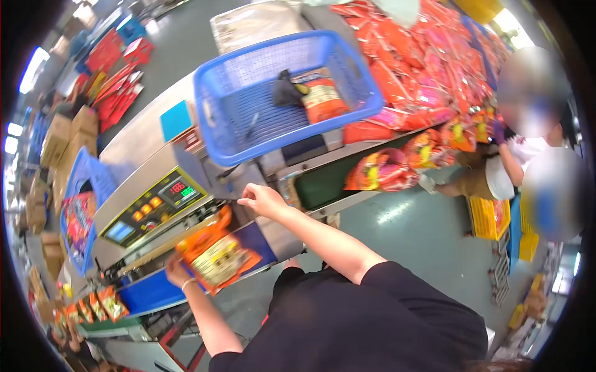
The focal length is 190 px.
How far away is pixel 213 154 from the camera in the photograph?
0.510 m

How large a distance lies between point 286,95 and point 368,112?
12.53 inches

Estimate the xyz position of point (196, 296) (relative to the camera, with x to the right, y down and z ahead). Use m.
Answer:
(-0.268, 0.291, 0.401)

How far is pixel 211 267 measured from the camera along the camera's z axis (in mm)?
469

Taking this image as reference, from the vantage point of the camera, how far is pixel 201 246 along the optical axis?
0.489 metres

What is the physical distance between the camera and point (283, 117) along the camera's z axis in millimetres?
709

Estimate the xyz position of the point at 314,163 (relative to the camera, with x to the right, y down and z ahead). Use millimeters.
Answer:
(62, -86, 660)

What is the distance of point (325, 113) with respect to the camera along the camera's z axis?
654mm

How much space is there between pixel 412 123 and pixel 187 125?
34.35 inches

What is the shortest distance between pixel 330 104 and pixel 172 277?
2.626 feet

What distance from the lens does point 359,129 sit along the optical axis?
68.2cm

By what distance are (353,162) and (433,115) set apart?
429 mm

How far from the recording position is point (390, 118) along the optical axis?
631mm

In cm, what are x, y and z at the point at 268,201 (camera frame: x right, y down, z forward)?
(-6.6, 3.1, 44.8)

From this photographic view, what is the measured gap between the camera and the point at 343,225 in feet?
4.526

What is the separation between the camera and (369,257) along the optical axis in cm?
32.0

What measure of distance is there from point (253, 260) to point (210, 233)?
14.5 cm
